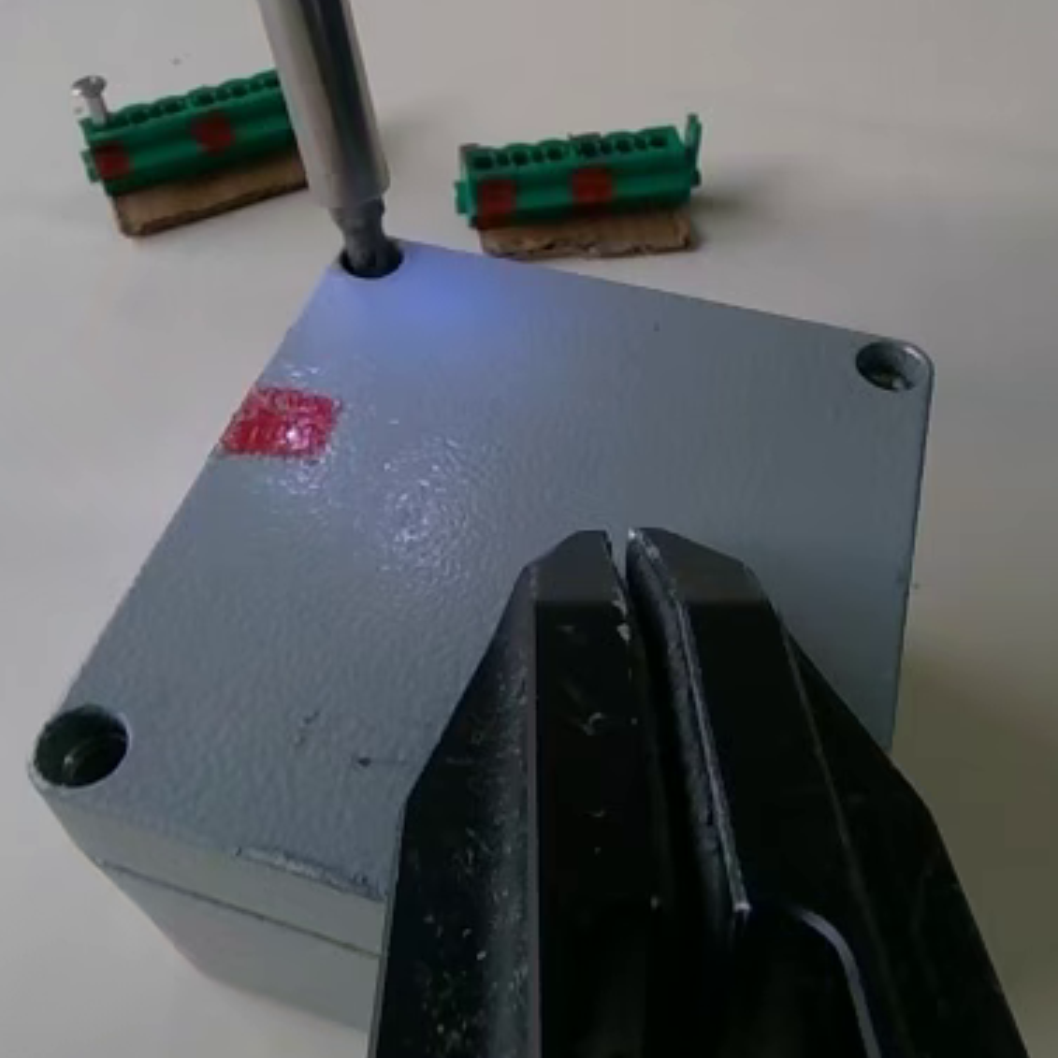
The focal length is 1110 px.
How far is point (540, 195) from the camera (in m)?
0.213
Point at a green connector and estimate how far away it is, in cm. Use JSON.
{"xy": [562, 178], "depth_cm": 21.3}
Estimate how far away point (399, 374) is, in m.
0.125
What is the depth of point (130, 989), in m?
0.136
